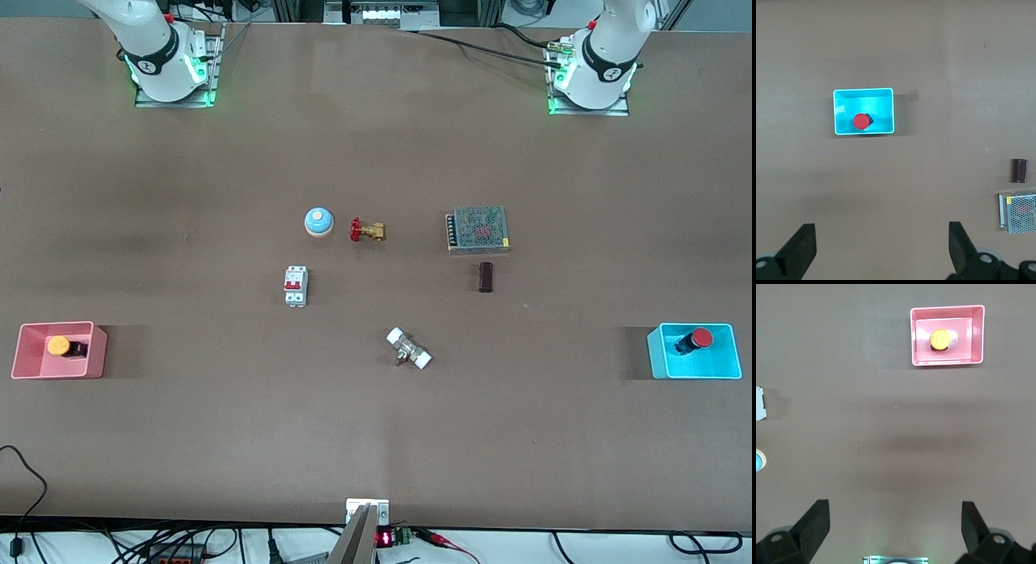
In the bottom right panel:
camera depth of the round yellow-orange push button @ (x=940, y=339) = 42.9 centimetres.
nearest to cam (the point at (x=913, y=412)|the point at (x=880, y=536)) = The point at (x=913, y=412).
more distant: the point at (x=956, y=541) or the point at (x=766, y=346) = The point at (x=956, y=541).
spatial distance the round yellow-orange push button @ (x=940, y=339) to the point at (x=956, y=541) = 55.8 centimetres.
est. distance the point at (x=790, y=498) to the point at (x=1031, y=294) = 78.9 centimetres.
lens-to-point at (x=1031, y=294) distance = 46.3 centimetres.
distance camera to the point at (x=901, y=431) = 57.1 centimetres.
